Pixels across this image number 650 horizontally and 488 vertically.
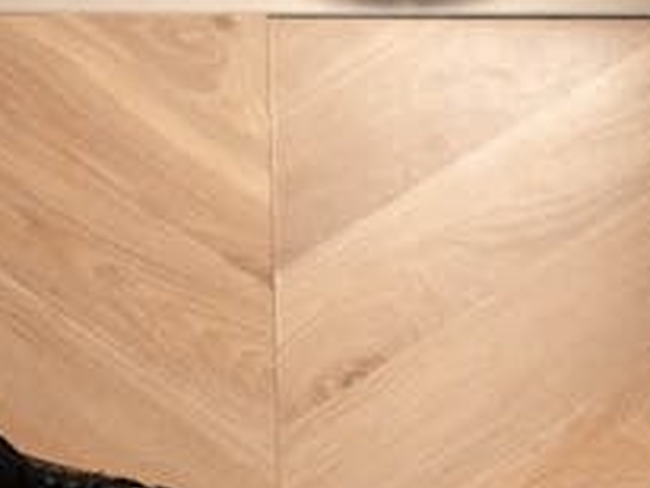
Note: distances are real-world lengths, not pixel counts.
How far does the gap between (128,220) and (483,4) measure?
267 millimetres

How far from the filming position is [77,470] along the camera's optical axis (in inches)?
49.2

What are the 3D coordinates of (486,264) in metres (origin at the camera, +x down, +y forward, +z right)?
(0.01, 1.39, 0.09)

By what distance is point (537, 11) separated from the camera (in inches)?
59.8

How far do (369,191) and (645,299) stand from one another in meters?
0.16

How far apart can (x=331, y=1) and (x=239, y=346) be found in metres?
0.26

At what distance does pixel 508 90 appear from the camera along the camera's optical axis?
58.2 inches

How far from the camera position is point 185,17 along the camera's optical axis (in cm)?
150

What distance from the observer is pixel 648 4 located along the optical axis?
153cm

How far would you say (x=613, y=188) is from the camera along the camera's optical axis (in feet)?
4.70

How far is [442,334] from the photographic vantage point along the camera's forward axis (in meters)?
1.36

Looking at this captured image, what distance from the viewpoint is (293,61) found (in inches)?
58.2

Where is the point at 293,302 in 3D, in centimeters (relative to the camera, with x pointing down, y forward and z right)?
(3, 137, -2)

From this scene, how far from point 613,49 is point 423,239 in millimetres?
188

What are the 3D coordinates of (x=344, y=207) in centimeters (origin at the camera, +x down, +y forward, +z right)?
(-2, 141, 1)

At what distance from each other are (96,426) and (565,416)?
238mm

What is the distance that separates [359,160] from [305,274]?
88mm

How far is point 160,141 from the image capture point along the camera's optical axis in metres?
1.43
